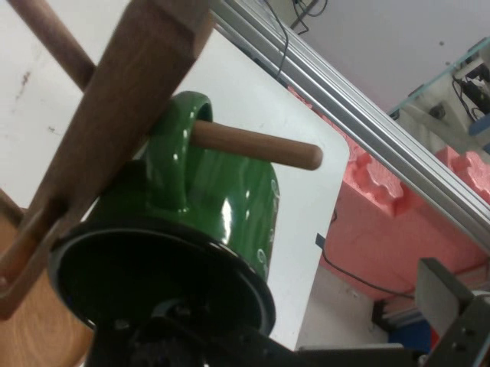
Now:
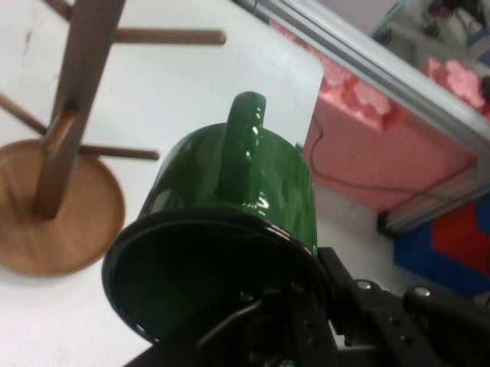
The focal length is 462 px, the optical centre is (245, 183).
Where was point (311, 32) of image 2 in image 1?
[333, 106]
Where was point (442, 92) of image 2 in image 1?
[462, 185]
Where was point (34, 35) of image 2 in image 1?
[33, 77]
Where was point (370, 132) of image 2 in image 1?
[380, 215]
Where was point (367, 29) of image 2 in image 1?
[386, 108]
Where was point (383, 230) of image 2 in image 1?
[378, 321]
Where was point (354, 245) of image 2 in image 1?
[348, 334]
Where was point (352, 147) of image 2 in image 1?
[357, 228]
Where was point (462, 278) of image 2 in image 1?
out of view
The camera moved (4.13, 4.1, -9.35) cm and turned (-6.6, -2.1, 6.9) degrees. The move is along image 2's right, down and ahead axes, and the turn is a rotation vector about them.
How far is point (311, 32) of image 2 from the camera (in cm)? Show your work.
Same point in image 1: (333, 106)
Lens distortion: small
Corrected for the turn = (333, 106) rotated by (6.6, 2.1, -6.9) degrees = (340, 38)
Disparity in x = 340 - 311 = 29 px
Pixels from centre = 340 - 245 = 95 px
Depth = (focal length · move right - pixels from centre · move ahead) / disparity = (462 · 4.13 - 95 · (-9.35)) / 29 = (1908.06 - (-888.25)) / 29 = 2796.31 / 29 = 96.4 cm
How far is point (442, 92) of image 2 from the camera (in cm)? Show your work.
Same point in image 1: (462, 185)
Lens distortion: small
Corrected for the turn = (462, 185) rotated by (6.6, 2.1, -6.9) degrees = (481, 103)
Disparity in x = 481 - 442 = 39 px
Pixels from centre = 481 - 245 = 236 px
Depth = (focal length · move right - pixels from centre · move ahead) / disparity = (462 · 4.13 - 236 · (-9.35)) / 39 = (1908.06 - (-2206.6)) / 39 = 4114.66 / 39 = 105.5 cm
